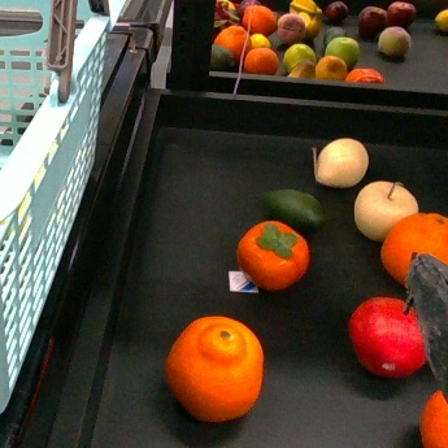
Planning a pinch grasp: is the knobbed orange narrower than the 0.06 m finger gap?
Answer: No.
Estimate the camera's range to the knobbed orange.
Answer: About 0.456 m.
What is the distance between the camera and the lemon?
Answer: About 1.281 m.
